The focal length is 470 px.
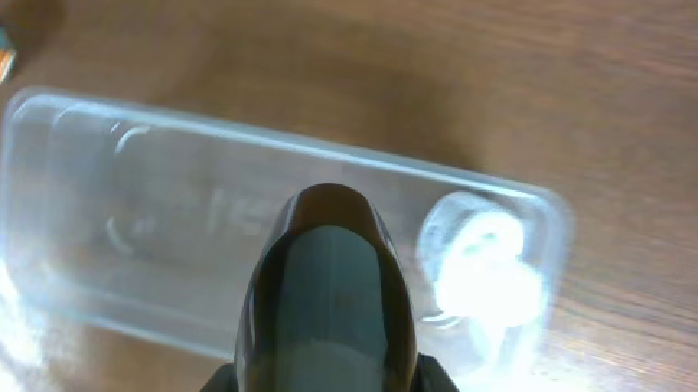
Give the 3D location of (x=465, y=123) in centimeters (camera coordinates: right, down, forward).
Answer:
(8.1, -5.1, 34.3)

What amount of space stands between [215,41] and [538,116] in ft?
0.78

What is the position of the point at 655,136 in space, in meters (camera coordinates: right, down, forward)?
(0.206, -0.040, 0.339)

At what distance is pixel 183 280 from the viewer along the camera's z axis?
1.202 ft

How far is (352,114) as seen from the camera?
345 mm

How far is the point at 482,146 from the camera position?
344 millimetres

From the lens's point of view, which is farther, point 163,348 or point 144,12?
point 163,348

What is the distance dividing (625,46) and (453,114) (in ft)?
0.39

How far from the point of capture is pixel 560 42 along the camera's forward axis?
33.4cm

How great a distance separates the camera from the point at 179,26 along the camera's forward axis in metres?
0.34

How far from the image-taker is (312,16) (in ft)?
1.11

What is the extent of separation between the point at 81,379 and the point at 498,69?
1.380 feet

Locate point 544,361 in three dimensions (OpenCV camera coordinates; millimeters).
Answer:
(146, 125, 362)

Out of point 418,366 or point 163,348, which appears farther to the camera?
point 163,348

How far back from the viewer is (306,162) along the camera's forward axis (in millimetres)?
350

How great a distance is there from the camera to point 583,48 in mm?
334

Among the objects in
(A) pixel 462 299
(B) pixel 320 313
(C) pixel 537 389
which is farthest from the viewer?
(C) pixel 537 389

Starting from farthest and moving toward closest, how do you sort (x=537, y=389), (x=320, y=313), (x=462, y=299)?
(x=537, y=389), (x=462, y=299), (x=320, y=313)

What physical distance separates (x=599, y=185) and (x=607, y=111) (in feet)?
0.17

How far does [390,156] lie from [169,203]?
175 millimetres

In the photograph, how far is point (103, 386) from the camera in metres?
0.38

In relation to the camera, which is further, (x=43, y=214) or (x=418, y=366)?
(x=43, y=214)

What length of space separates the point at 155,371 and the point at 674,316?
0.40 m
